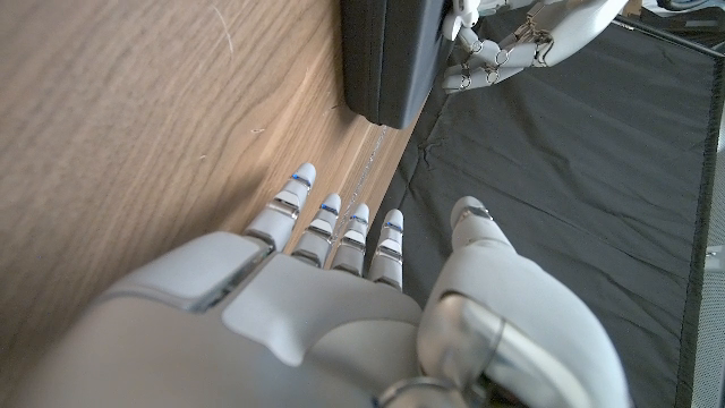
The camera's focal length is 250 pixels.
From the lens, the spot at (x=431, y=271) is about 66 cm away.
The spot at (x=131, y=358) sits 5 cm from the camera.
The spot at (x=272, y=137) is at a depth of 19 cm.
